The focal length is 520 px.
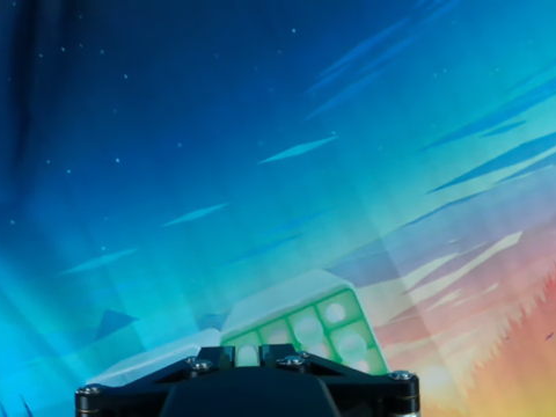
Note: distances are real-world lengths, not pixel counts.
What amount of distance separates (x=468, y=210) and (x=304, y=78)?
0.570 ft

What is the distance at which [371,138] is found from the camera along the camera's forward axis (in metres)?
0.44

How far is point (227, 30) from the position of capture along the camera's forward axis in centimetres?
43.2

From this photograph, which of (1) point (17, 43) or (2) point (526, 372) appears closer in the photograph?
(1) point (17, 43)

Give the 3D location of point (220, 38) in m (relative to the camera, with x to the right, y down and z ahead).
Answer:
(-0.047, -0.139, 0.431)

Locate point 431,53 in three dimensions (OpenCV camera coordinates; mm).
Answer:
(126, -127, 440)

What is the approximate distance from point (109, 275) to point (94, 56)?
18.0 centimetres

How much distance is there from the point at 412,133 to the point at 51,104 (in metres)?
0.30

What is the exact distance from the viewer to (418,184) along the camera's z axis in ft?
1.44

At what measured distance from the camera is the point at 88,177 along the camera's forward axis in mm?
424

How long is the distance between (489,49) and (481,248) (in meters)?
0.16

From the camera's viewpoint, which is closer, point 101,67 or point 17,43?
point 17,43

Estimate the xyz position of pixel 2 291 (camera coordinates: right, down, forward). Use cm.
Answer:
(-22.2, 6.7, 41.3)

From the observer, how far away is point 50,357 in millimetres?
419

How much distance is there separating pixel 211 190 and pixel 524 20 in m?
0.29

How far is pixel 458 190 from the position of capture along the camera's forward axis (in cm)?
44.0

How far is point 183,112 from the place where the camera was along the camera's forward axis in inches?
16.90

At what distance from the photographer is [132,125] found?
1.400 ft

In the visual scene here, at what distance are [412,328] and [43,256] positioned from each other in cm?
30.8

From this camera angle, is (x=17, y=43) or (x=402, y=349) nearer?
(x=17, y=43)

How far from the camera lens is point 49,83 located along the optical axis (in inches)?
16.59
